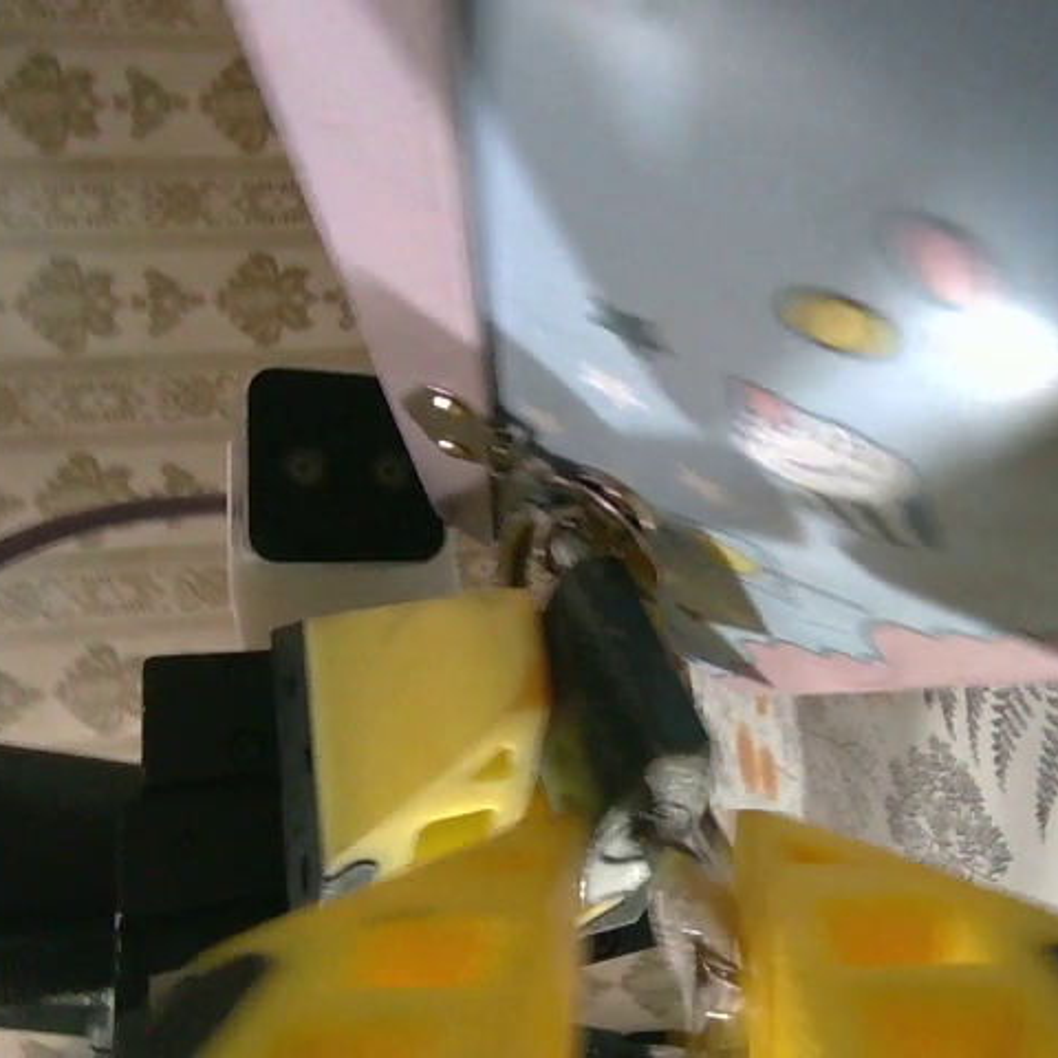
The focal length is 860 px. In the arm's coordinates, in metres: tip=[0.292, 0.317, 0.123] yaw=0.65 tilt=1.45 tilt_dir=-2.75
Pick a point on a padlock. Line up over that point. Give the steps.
Padlock: pixel (618, 664)
Going straight down, the gripper lands at: (656, 856)
Gap right in the picture ≈ -0.004 m
Gap up in the picture ≈ 0.021 m
Picture right, in the arm's axes = (cos(yaw), sin(yaw)) = (cos(0.65), sin(0.65)) = (0.796, 0.605)
Picture up, in the arm's axes = (-sin(yaw), cos(yaw)) = (-0.605, 0.796)
Move = gap right * picture right + gap up * picture up = -0.004 * (0.796, 0.605) + 0.021 * (-0.605, 0.796) = (-0.016, 0.014) m
New position = tip + move = (0.292, 0.317) + (-0.016, 0.014) = (0.276, 0.331) m
Length of the move = sqrt((-0.016)^2 + 0.014^2) = 0.021 m
Lined up already (within 0.02 m)? 0.021 >= 0.02, so no
